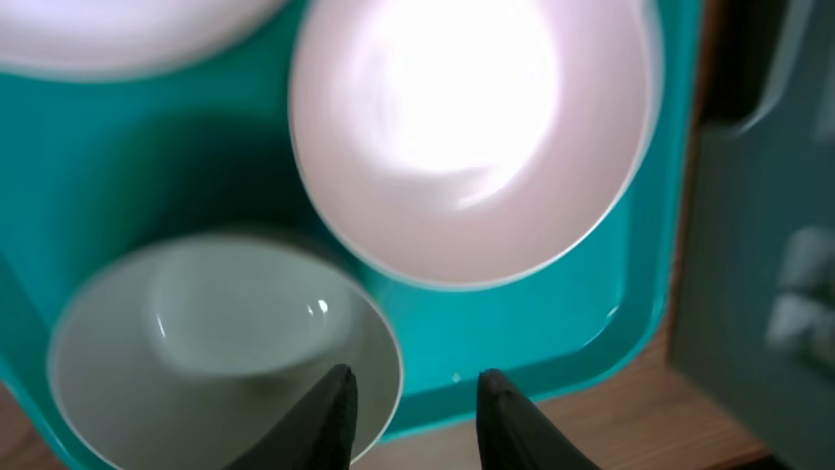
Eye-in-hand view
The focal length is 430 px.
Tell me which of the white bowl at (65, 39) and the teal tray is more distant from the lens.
the teal tray

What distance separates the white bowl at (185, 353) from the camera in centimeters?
around 19.5 cm

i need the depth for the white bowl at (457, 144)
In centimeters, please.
around 18.1 cm

